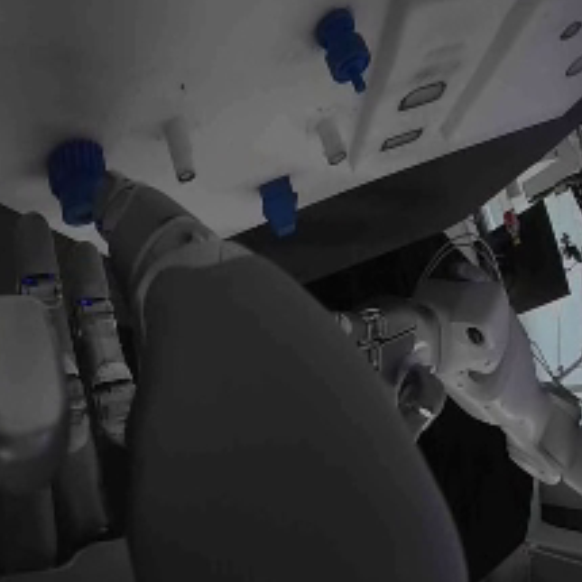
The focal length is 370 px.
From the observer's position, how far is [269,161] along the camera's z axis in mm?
189

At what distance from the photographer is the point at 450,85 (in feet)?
0.535

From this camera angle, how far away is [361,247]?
1.784ft

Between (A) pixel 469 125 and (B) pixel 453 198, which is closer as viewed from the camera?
(A) pixel 469 125

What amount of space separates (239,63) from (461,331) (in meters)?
0.301

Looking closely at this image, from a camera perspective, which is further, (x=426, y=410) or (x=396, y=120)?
(x=426, y=410)

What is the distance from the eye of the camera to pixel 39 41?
6.9 centimetres

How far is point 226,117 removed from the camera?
0.140 metres

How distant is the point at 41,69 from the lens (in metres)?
0.076

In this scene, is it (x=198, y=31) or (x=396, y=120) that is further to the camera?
(x=396, y=120)

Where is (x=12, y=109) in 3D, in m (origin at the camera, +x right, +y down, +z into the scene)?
(-0.079, -0.046, 0.080)

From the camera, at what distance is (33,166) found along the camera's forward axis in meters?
0.106

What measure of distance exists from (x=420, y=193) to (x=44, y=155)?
356 mm

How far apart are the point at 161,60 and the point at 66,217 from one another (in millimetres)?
55

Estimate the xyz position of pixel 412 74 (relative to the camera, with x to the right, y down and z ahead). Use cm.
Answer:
(5.5, -7.1, 14.5)

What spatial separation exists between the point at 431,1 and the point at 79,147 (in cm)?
12.7

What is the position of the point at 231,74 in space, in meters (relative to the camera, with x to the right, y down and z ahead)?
(-0.018, -0.060, 0.118)

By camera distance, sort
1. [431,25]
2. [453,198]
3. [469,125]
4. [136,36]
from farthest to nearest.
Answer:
[453,198]
[469,125]
[431,25]
[136,36]

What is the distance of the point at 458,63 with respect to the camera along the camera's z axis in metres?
0.148

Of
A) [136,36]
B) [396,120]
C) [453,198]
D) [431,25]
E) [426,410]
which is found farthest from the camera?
[453,198]

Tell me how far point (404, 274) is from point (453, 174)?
1080 millimetres

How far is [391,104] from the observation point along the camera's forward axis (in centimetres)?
16.1

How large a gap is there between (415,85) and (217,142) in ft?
0.297
